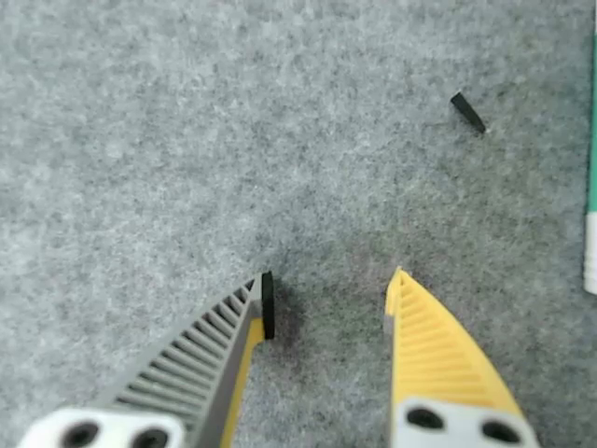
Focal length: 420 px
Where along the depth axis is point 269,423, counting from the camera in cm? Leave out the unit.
12.5
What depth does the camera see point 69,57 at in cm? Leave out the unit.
11.8
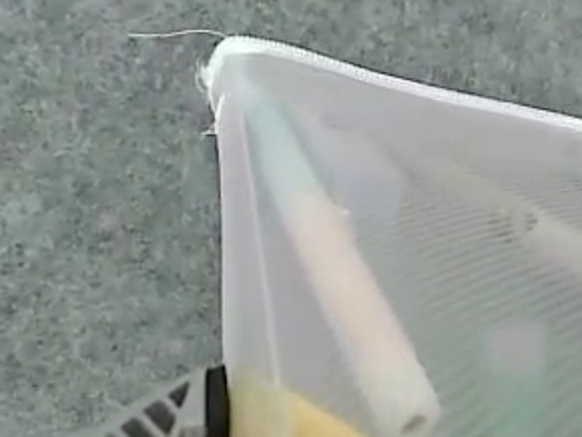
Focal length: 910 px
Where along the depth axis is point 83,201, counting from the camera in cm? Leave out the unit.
26.8
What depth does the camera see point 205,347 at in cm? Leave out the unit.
27.5
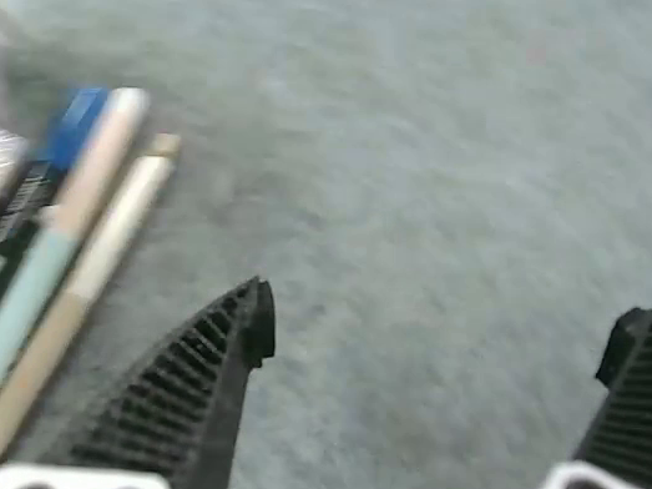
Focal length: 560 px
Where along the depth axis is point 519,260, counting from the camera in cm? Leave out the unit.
26.4
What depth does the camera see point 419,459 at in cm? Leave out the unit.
22.1
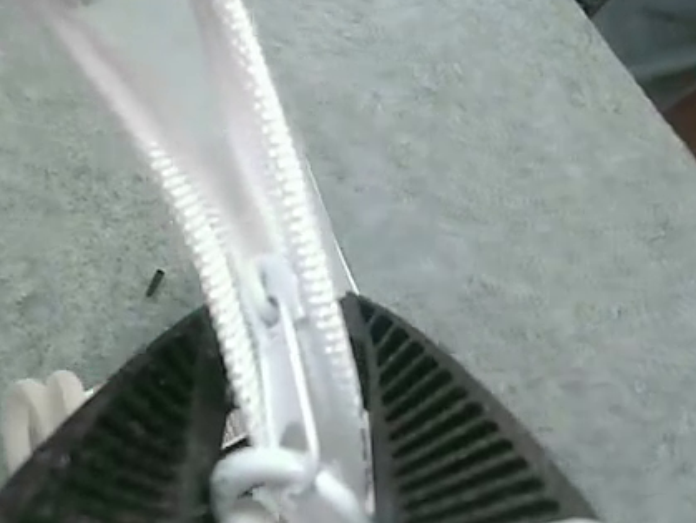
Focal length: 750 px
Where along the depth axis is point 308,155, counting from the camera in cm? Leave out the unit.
35.5
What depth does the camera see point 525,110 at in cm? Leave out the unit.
42.7
